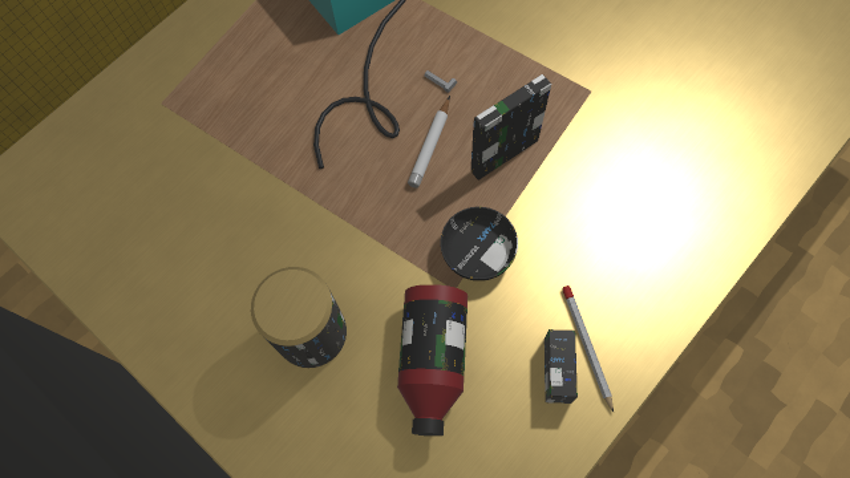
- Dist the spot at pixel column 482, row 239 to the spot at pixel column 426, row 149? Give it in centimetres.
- 12.2 cm
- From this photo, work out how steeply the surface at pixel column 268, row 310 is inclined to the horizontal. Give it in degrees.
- 0 degrees
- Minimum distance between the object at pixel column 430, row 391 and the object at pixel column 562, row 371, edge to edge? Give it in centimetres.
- 8.0 cm
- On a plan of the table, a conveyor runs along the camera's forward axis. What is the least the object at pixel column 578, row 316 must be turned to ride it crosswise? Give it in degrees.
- 74 degrees
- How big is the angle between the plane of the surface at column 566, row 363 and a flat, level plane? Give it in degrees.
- 0 degrees
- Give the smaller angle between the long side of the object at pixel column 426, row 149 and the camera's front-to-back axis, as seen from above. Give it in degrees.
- 25 degrees
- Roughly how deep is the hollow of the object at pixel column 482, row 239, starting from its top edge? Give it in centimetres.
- 2.2 cm
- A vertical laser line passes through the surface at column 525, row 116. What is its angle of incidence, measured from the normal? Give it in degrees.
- 90 degrees
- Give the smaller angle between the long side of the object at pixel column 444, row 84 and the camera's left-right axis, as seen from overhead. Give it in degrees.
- 37 degrees
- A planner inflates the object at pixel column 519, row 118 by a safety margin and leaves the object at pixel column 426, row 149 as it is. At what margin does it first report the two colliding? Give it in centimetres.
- 4.7 cm
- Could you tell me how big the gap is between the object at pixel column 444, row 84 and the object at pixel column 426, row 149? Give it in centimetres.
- 0.8 cm
